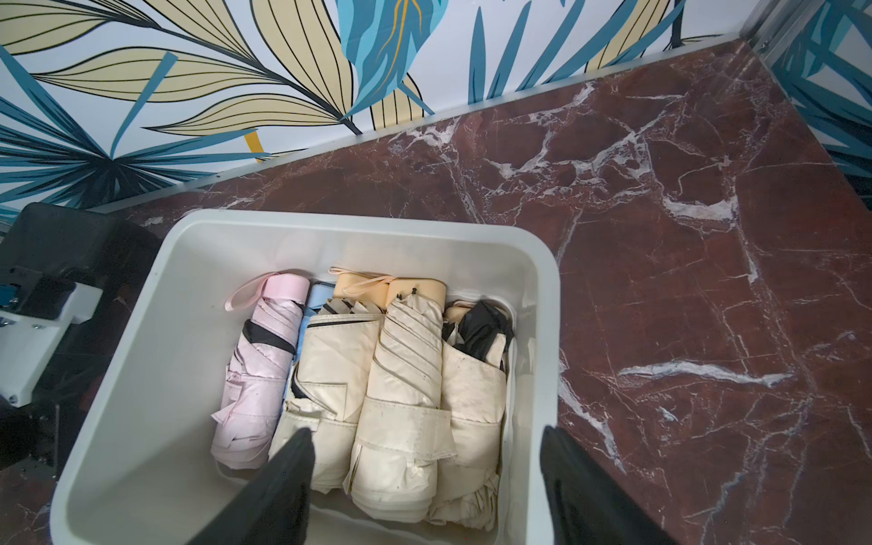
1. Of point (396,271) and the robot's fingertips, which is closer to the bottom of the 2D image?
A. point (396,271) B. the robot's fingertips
B
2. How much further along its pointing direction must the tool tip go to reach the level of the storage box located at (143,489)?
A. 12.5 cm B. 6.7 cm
B
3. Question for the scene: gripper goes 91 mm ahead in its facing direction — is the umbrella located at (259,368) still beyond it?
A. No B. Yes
B
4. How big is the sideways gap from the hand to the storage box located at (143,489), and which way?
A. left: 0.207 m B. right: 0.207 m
A
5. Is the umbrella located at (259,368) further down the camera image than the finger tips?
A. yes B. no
B
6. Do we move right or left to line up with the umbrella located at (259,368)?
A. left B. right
A
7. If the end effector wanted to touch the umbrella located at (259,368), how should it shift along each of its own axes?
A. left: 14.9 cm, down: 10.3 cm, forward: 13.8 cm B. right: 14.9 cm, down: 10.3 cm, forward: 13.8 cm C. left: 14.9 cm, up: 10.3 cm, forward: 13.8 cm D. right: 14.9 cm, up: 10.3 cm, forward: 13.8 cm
A
